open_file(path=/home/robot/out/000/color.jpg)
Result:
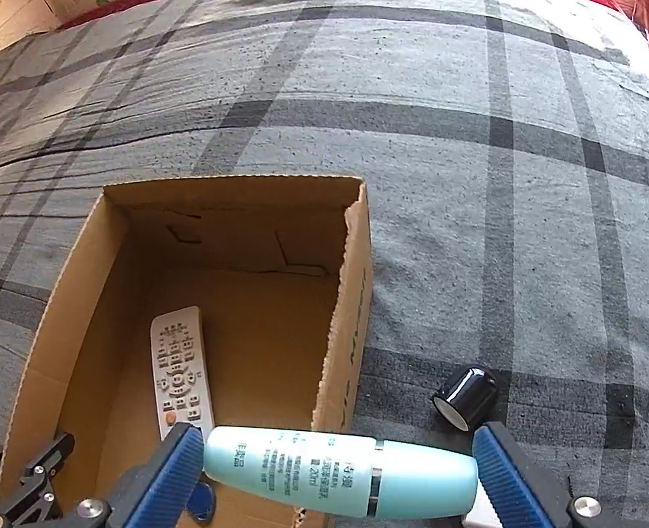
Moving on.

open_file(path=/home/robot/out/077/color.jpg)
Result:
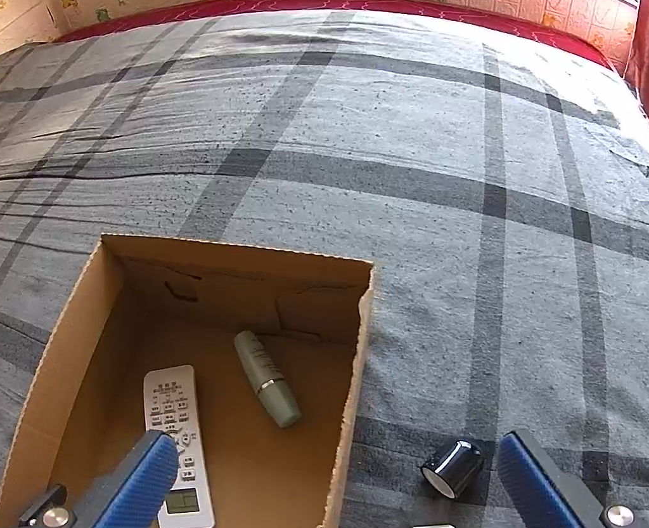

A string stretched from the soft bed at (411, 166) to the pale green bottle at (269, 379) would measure 31 cm.
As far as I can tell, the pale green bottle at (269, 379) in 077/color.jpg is 29 cm from the camera.
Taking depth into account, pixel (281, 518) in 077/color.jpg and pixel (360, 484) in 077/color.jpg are 7 cm apart.
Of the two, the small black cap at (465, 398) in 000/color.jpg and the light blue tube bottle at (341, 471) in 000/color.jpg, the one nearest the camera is the light blue tube bottle.
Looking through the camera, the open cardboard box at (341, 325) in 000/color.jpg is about 19 cm away.
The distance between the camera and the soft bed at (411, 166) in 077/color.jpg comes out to 46 cm.
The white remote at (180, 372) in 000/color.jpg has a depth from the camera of 28 cm.
